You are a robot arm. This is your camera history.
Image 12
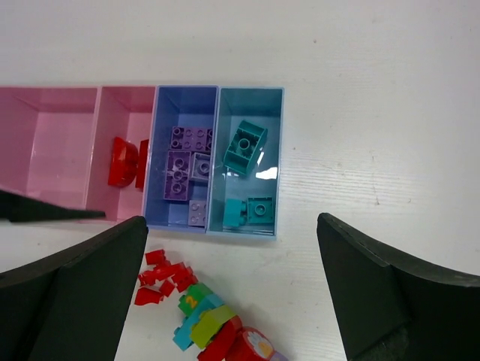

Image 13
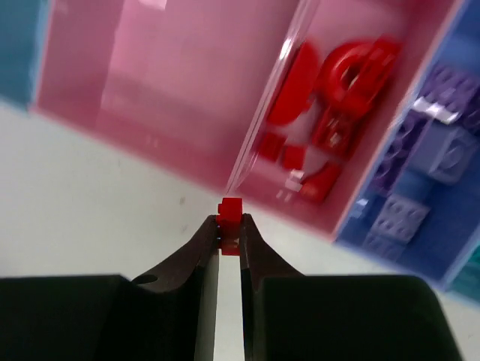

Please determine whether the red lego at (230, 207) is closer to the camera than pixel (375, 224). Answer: yes
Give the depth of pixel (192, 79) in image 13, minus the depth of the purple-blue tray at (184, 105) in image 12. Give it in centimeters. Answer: -14.6
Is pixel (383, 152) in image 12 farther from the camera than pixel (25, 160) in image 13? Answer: yes
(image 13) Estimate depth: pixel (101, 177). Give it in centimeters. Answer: 28.5
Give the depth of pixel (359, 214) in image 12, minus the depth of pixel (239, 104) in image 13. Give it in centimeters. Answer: 12.0
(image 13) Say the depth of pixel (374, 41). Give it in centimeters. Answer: 19.1
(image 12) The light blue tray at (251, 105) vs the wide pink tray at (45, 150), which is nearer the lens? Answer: light blue tray
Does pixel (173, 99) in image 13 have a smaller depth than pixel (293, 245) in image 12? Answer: yes
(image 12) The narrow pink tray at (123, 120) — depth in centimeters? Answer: 40.8
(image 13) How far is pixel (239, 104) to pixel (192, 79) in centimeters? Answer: 4.4
